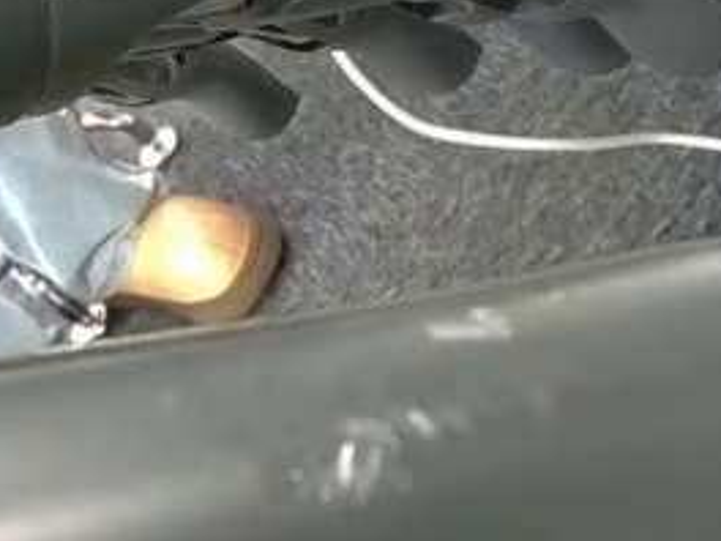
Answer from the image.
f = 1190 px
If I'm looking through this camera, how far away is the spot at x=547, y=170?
roughly 82.5 centimeters
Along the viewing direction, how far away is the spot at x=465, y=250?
roughly 82.9 centimeters
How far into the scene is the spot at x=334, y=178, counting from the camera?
roughly 94.8 centimeters
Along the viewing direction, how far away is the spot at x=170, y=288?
roughly 94.2 centimeters
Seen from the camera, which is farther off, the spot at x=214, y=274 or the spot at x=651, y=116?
the spot at x=214, y=274
